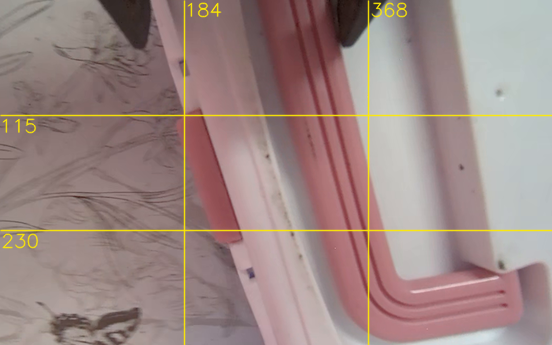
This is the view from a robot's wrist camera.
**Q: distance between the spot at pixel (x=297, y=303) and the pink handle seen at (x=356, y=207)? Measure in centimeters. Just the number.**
3.1

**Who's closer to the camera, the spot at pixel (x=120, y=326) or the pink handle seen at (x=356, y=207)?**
pink handle seen at (x=356, y=207)

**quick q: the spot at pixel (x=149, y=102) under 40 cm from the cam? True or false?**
true

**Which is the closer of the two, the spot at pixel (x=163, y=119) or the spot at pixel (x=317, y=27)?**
spot at pixel (x=317, y=27)

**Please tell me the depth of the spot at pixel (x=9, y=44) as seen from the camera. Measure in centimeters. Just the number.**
19.9

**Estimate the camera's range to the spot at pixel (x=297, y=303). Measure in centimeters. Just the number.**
10.0

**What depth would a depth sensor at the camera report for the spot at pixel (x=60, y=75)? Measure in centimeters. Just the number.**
20.4

